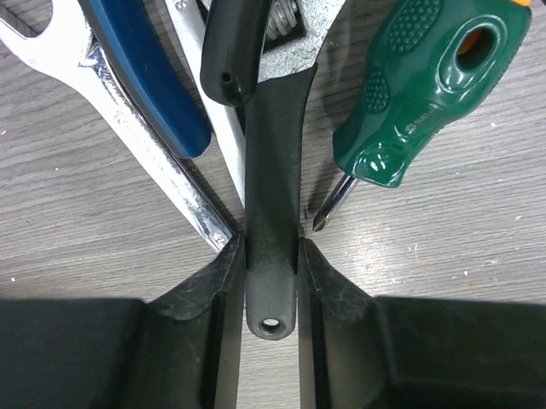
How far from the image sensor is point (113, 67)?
0.331ft

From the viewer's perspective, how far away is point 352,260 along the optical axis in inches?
6.35

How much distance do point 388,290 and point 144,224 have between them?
0.126 meters

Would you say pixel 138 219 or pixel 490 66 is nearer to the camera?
pixel 490 66

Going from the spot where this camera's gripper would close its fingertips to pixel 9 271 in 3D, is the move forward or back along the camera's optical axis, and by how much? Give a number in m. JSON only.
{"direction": "forward", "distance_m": 0.028}

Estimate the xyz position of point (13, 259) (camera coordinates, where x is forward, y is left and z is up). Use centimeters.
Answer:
(17.2, 13.5, -2.8)

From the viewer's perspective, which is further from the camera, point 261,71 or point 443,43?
point 261,71

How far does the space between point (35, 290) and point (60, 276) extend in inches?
0.92

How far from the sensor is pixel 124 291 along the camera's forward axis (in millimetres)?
183

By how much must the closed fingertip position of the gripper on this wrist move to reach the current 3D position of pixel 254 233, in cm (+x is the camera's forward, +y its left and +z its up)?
(-1.2, 0.5, 0.5)

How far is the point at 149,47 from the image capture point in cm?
10.2

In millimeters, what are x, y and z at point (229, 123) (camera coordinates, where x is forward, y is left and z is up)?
(119, 15, 29)

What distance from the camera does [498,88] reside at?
111 mm

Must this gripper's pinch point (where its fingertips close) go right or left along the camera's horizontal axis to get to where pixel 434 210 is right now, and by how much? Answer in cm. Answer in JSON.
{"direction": "right", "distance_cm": 7.1}

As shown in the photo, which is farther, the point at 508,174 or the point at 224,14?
the point at 508,174

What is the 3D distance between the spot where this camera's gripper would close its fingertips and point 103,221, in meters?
0.077

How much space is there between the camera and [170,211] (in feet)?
0.487

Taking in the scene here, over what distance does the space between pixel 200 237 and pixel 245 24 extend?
0.338 feet

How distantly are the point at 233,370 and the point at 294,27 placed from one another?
10.5cm

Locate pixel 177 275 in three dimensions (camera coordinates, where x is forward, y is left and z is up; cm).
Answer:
(17.3, 5.0, -3.6)

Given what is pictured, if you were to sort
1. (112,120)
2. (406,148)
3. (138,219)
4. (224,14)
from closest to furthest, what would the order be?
(224,14) < (406,148) < (112,120) < (138,219)

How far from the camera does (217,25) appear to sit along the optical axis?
0.074 metres

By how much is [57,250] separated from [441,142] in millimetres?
182

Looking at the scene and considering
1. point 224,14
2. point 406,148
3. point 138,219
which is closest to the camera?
point 224,14

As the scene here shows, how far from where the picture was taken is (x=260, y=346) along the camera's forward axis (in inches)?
8.23

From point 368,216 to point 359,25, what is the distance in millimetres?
76

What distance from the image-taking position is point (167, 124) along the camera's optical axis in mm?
109
